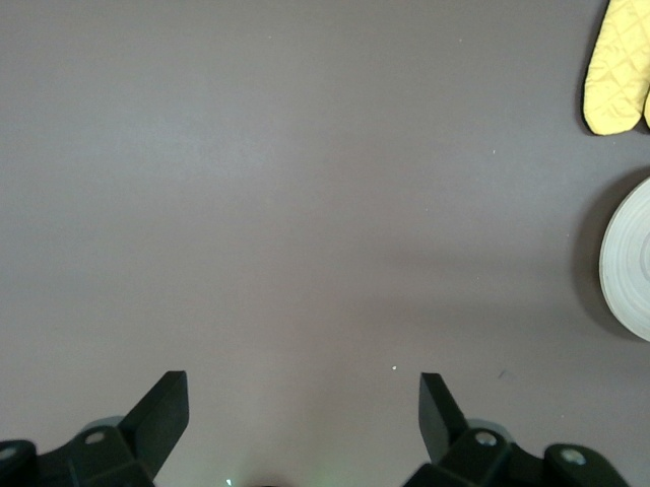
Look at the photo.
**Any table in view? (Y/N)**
Y

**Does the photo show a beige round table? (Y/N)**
N

